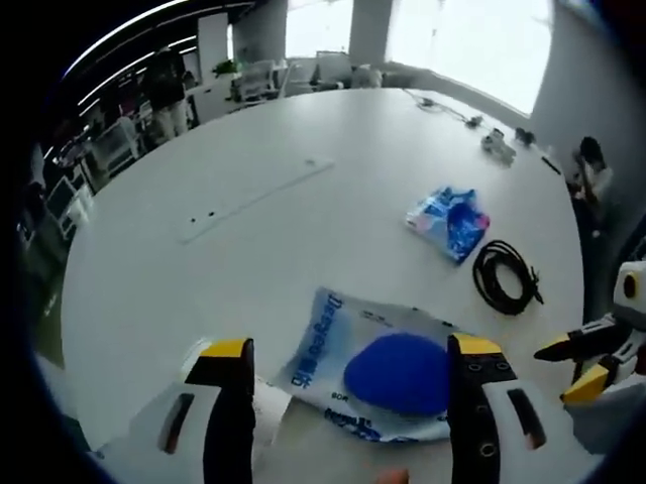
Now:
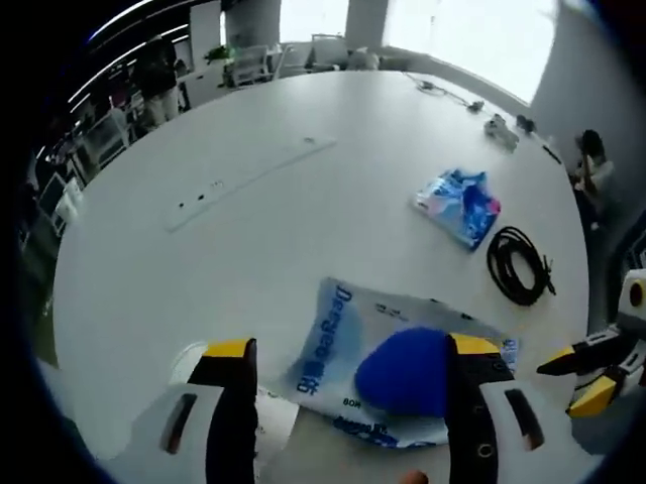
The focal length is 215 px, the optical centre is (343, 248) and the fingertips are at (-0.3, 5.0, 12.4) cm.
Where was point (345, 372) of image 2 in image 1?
[335, 369]
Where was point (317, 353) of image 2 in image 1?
[310, 351]
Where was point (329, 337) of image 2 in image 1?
[321, 338]
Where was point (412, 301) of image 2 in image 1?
[396, 310]
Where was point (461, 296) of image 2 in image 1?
[445, 306]
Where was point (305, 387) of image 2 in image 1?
[299, 381]
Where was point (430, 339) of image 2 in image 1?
[415, 343]
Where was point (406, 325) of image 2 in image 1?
[391, 330]
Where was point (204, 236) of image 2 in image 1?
[213, 249]
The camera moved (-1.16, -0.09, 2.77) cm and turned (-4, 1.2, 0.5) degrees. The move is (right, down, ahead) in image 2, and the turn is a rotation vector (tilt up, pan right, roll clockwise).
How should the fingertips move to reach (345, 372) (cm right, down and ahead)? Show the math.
Match in image 1: (335, 369)
Lens distortion: large, but it mostly cancels out here
With the camera's turn undone = (335, 369) rotated by (4, -1.2, -0.5) degrees = (332, 350)
Shift in y = 350 - 372 = -22 px
Pixels from centre = 350 - 248 = 102 px
Depth = (focal length * move down - pixels from centre * move ahead) / shift = (215 * (-0.09) - 102 * 2.77) / (-22) = (-19.35 - 282.54) / (-22) = -301.89 / (-22) = 13.7 cm
Right of the camera ~ 0.1 cm
Down from the camera ~ 9.0 cm
From the fingertips = (right, down, depth) - fingertips = (0.1, 9.0, 13.7) - (-0.3, 5.0, 12.4) = (0.4, 4.0, 1.3) cm
Between the fingers? no
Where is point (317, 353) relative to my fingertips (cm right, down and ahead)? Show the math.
Match in image 1: (310, 351)
Lens distortion: small
With the camera's turn undone = (310, 351) rotated by (4, -1.2, -0.5) degrees = (307, 334)
Shift in y = 334 - 353 = -19 px
Pixels from centre = 334 - 248 = 86 px
Depth = (focal length * move down - pixels from centre * move ahead) / shift = (215 * (-0.09) - 86 * 2.77) / (-19) = (-19.35 - 238.22) / (-19) = -257.57 / (-19) = 13.6 cm
Right of the camera ~ -1.9 cm
Down from the camera ~ 7.4 cm
From the fingertips = (right, down, depth) - fingertips = (-1.9, 7.4, 13.6) - (-0.3, 5.0, 12.4) = (-1.6, 2.4, 1.2) cm
Between the fingers? no
